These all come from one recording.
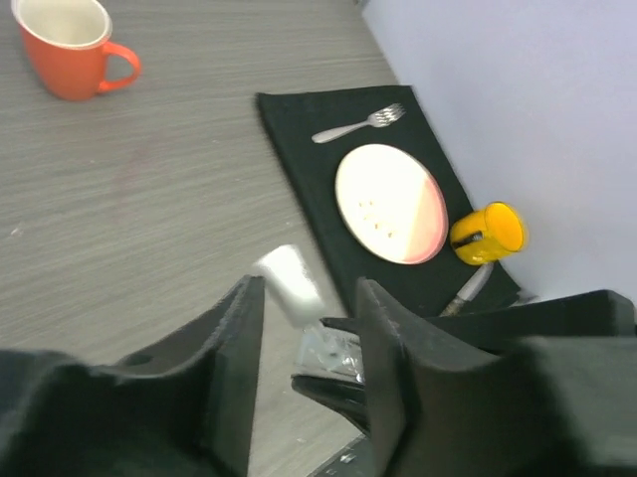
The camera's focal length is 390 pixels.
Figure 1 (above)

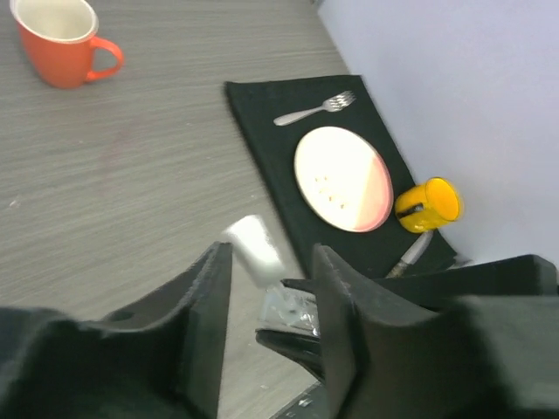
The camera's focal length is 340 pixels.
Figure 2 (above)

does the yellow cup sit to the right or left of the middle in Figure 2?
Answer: right
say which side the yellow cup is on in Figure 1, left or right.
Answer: right
